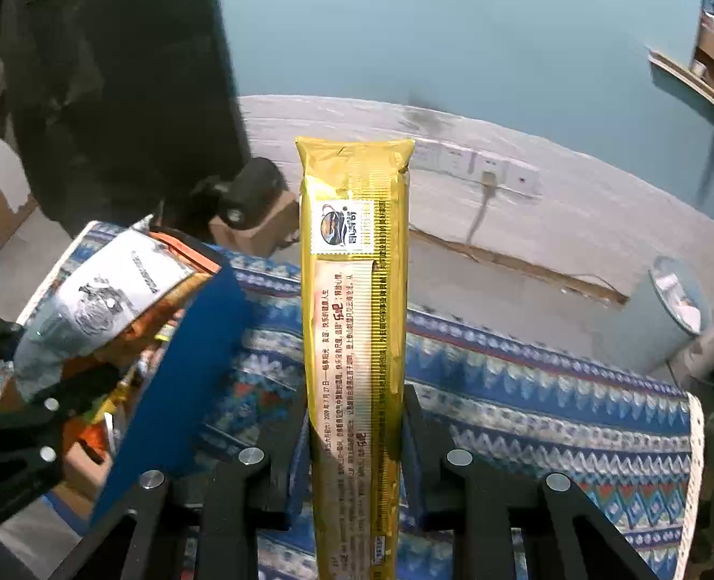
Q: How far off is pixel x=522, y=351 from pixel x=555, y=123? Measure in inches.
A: 21.9
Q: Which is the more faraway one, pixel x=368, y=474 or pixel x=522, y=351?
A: pixel x=522, y=351
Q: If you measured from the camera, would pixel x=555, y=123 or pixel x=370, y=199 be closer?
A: pixel x=370, y=199
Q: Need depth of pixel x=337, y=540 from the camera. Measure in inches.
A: 3.5
